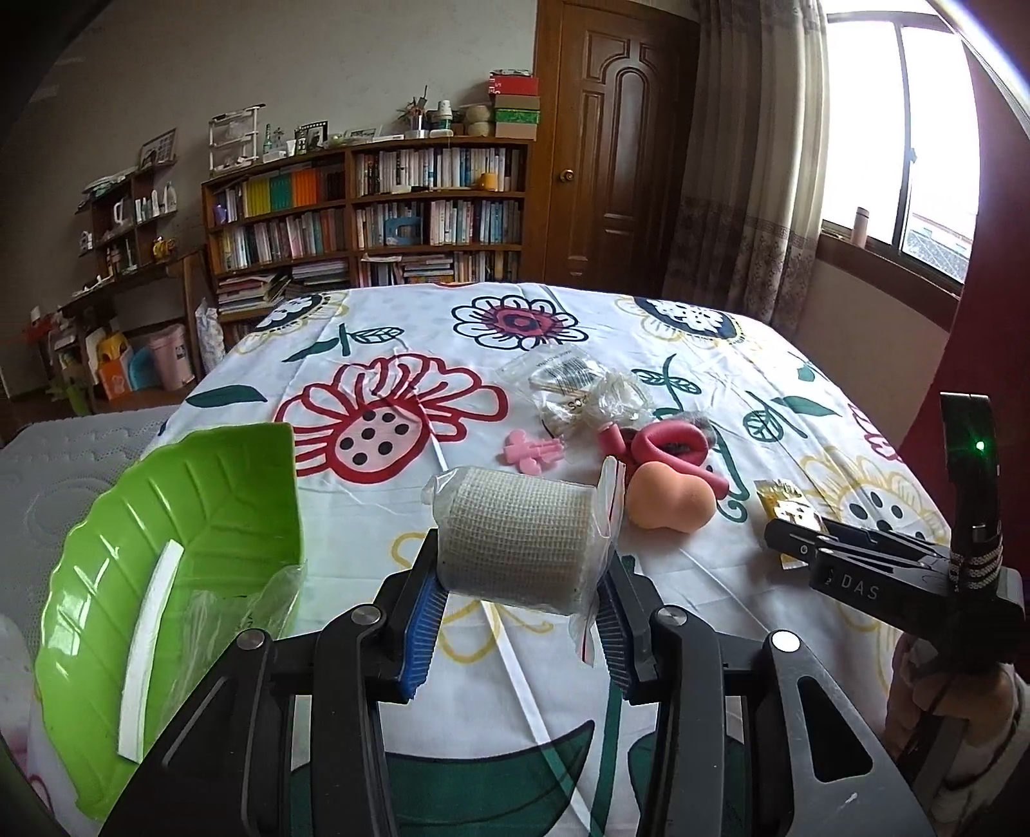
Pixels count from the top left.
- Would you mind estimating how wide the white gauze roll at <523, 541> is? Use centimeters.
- 4.4 centimeters
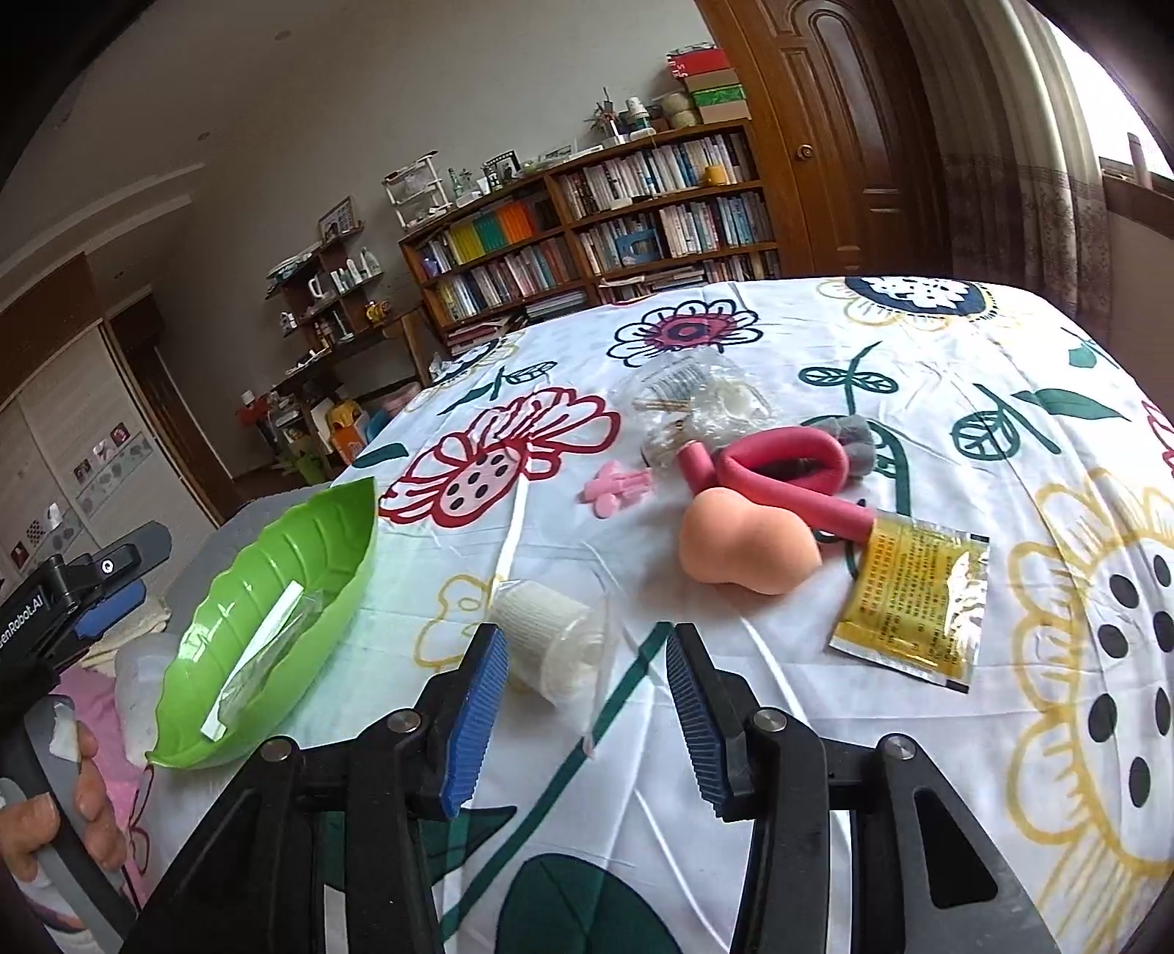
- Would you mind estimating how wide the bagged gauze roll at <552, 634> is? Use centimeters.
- 4.6 centimeters
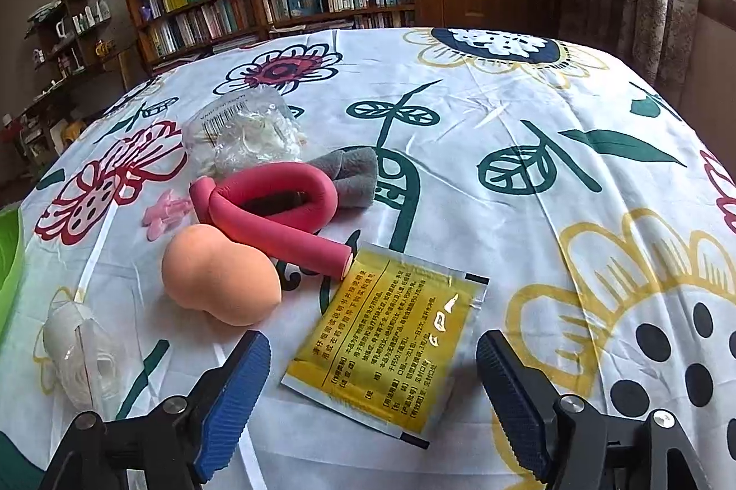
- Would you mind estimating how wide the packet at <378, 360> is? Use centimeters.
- 5.5 centimeters
